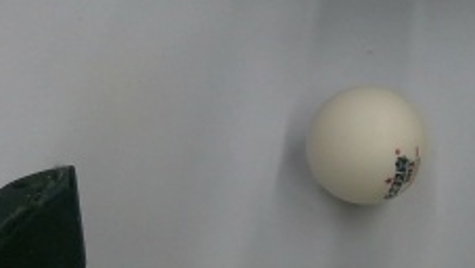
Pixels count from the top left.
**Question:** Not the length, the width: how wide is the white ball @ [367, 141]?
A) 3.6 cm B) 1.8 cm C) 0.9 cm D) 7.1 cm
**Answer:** A

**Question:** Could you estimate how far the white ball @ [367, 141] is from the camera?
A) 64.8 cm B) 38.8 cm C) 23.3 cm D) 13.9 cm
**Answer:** D

